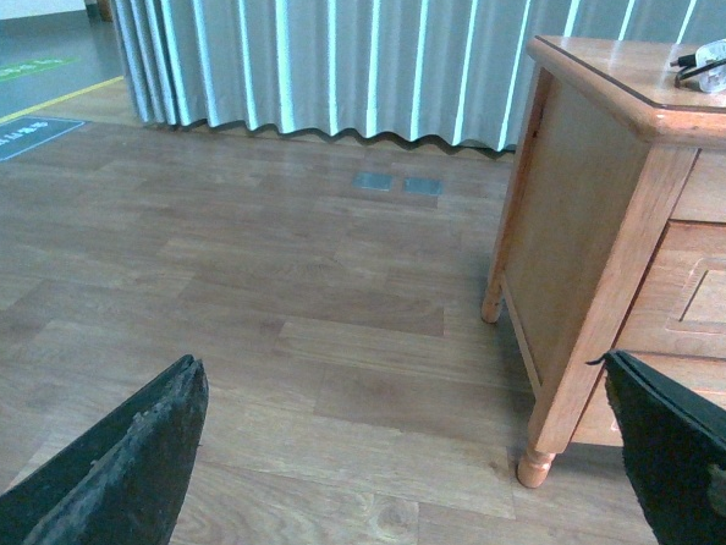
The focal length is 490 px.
Judging by depth only, is point (363, 27) nearer to the viewer than point (412, 484)?
nope
Tell me the depth offset from point (66, 479) to point (179, 210). Measure in m. Round it.
~1.3 metres
Please give distance of point (412, 484) from point (179, 210). Measure in m. Round it.
~1.0 metres
What's the distance between point (61, 188) and point (274, 430)? Measure in m. Round it.
~1.1 metres
Give me the range from the camera to point (274, 430). Measure in m. Round it.
~0.7 metres
Give me the range from the camera to point (61, 188). Measure in m. Round it.
~1.4 metres
What is the distance between the camera and point (622, 0)? Measure in m. Round it.
~1.5 metres
Using depth, how far is point (66, 479) from point (622, 0)? Measure in m. Round it.
~1.8 metres
